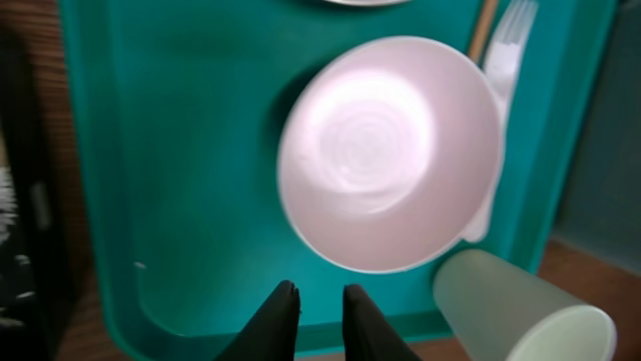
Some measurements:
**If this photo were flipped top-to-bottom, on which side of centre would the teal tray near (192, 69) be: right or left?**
Left

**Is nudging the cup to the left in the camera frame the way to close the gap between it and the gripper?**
Yes

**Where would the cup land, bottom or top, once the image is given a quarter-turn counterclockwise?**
Top

